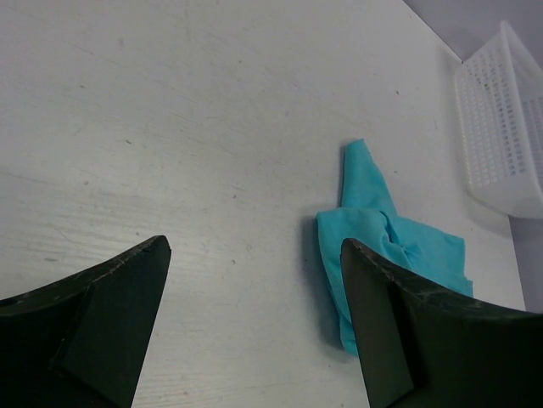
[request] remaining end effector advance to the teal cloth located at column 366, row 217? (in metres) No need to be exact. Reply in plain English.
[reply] Ignoring sideways offset, the teal cloth located at column 366, row 217 is ahead of the fingertips along the gripper's pointing direction by 0.11 m.
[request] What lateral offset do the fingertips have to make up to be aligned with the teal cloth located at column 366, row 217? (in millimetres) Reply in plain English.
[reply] Compared with the fingertips, the teal cloth located at column 366, row 217 sits off to the side by 99 mm right.
